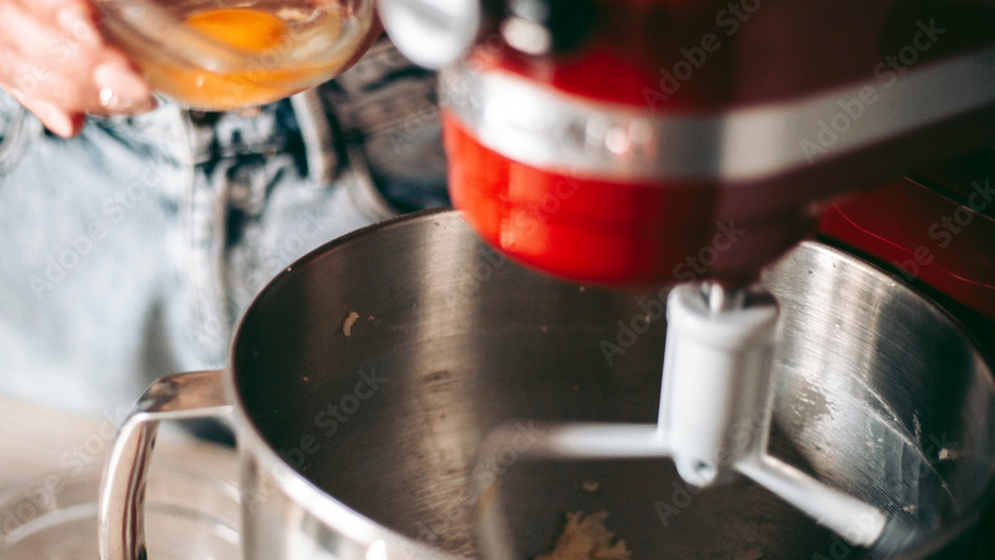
Query: i need the depth for the denim jeans
Use cm.
Result: 102.2
Query: Find the depth of the bowl handle. Use cm.
Result: 65.4
